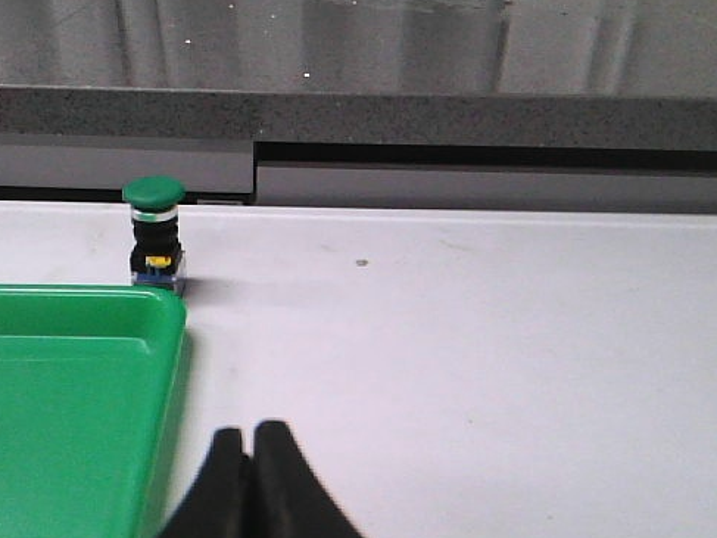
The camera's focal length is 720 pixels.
**Question:** Seen from the camera, would moving leftward make the gripper's sideways miss of the green button at pixel (150, 192) worse?
**Answer:** no

**Question:** Suppose two copies of the green button at pixel (150, 192) slid sideways at the same speed in opposite directions. Which way, left or right, is the one that exits the photo last going?
**Answer:** right

